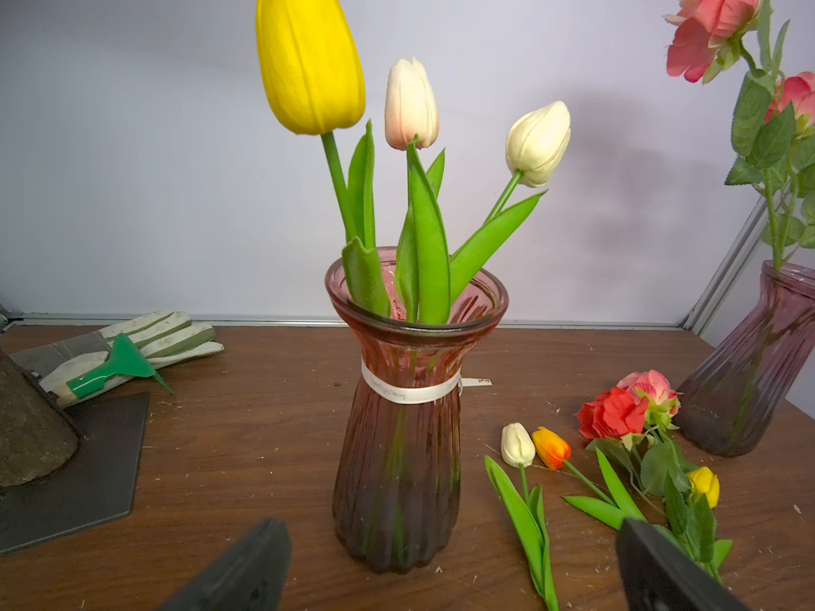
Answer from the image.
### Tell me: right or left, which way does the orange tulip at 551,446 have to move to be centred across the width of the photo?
left

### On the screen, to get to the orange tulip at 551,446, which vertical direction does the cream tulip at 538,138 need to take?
down

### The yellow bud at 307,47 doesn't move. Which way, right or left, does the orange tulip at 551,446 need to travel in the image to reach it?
left

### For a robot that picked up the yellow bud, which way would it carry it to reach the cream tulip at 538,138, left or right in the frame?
right

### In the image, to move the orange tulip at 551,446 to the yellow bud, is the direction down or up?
up

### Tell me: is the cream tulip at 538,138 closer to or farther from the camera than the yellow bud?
farther

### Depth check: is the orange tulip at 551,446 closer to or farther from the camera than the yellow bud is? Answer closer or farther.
farther

